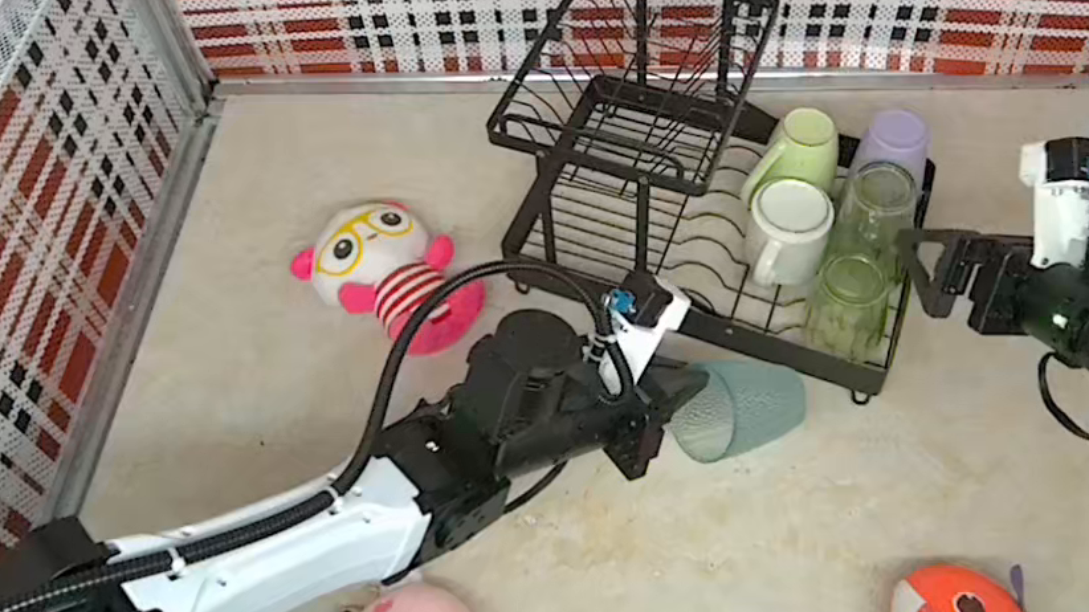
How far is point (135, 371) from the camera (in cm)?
98.4
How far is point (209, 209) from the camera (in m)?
1.12
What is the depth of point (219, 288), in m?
1.04
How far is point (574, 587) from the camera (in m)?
0.85
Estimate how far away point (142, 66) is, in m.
1.16
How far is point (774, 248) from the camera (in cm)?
96.0
